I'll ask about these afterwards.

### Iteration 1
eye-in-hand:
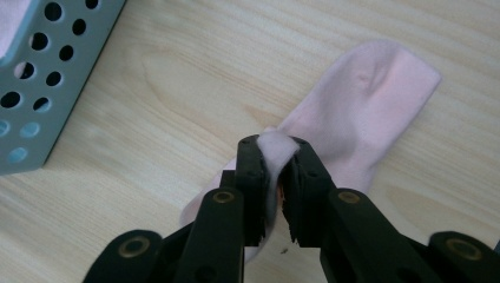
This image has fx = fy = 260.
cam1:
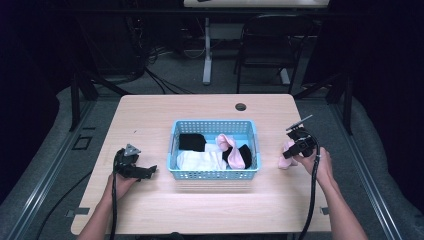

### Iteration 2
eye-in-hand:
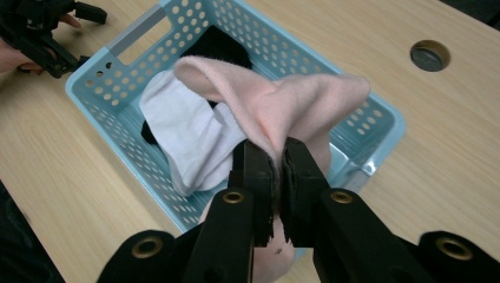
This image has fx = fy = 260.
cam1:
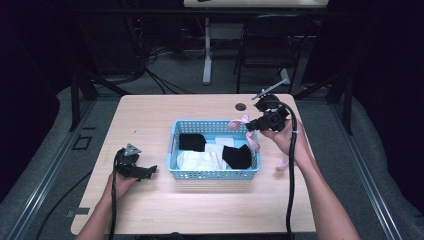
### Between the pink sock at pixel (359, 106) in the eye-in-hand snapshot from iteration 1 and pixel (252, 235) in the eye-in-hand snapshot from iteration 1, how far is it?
approx 7.5 centimetres

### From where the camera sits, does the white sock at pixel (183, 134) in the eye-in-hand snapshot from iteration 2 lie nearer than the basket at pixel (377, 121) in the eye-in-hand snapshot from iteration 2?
No.

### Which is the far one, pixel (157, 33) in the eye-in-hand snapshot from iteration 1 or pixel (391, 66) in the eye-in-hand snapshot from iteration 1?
The more distant is pixel (157, 33) in the eye-in-hand snapshot from iteration 1.

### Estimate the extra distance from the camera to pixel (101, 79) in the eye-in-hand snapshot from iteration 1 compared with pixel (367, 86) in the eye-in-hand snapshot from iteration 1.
Roughly 4.2 centimetres farther from the camera.

